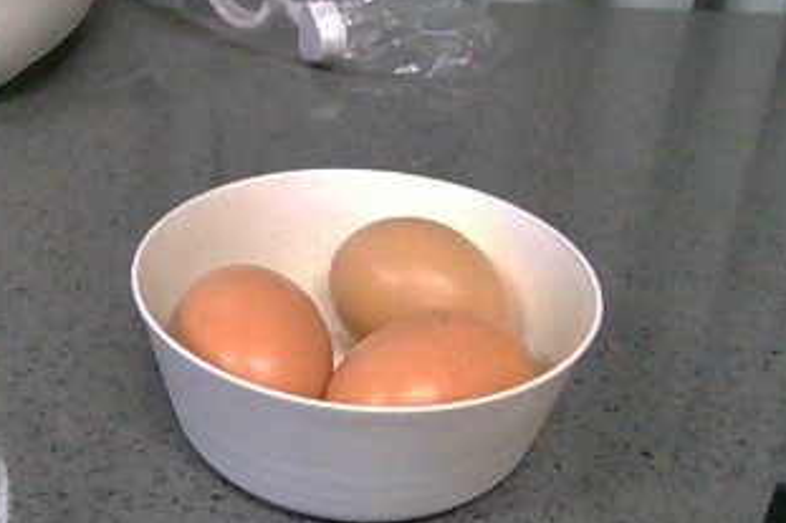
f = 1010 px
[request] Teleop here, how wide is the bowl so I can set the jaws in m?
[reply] About 0.103 m
